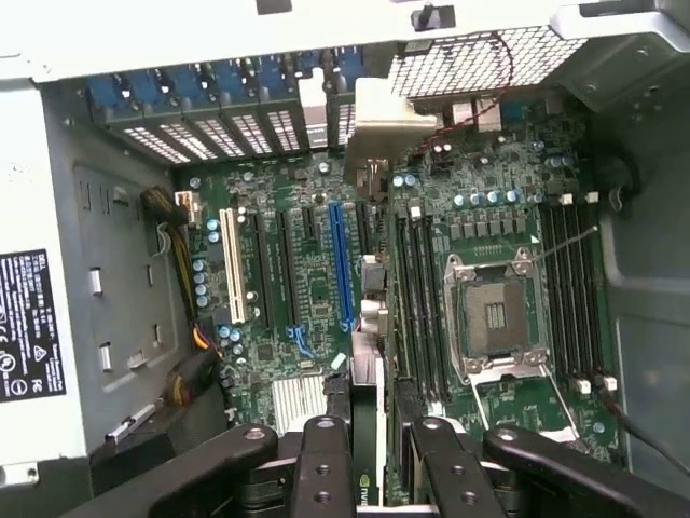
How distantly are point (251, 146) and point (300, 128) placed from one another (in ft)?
0.146

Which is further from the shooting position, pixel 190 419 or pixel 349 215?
pixel 349 215

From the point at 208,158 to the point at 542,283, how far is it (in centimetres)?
27.4

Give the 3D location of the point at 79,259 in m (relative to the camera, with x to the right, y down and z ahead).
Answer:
(-0.125, -0.002, 0.199)

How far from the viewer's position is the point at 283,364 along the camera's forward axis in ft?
1.077

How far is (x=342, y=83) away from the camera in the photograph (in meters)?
0.222

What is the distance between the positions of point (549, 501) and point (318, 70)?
208mm

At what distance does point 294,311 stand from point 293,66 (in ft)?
0.567

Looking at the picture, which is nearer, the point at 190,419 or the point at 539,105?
the point at 190,419

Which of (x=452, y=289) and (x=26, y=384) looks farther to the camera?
(x=452, y=289)

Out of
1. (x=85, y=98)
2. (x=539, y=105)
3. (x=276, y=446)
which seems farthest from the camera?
(x=539, y=105)

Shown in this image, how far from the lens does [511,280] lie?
331mm

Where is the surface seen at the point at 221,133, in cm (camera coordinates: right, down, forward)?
(-7.5, -8.0, 25.9)

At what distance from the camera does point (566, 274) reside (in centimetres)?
33.2

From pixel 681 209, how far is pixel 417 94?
0.180 m

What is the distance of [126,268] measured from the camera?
24.2 cm

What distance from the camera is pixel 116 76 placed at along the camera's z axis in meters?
0.205

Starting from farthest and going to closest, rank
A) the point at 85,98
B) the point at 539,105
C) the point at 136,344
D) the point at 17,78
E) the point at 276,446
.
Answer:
the point at 539,105 > the point at 136,344 > the point at 85,98 > the point at 17,78 > the point at 276,446

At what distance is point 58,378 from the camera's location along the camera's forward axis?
185mm

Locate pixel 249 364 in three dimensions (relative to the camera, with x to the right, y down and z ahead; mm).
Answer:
(-73, 77, 328)

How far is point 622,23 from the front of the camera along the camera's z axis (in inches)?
7.85

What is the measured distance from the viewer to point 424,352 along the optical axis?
327mm

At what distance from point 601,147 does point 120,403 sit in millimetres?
366
